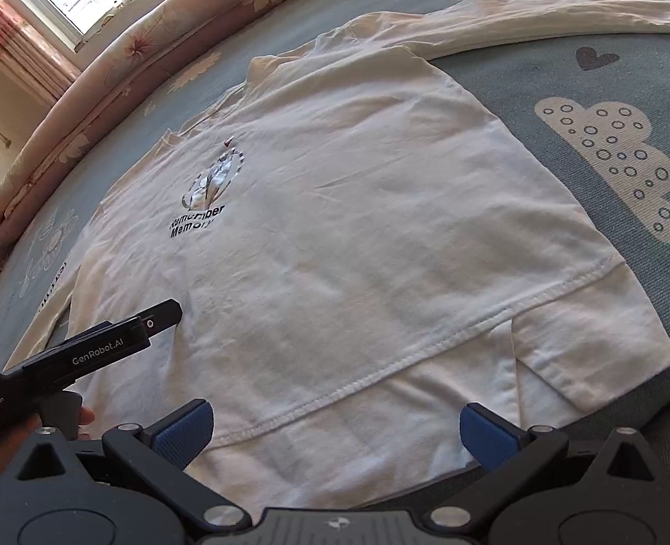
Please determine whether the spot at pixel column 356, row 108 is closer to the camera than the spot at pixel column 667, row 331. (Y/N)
N
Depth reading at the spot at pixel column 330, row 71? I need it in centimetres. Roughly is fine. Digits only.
35
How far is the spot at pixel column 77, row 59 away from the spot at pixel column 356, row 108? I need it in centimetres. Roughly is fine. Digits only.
275
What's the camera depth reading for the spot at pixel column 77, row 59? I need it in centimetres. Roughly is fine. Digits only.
190
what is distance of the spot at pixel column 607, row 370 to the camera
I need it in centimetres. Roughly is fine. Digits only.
12
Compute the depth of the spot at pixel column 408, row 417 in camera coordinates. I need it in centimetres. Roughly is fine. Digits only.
16
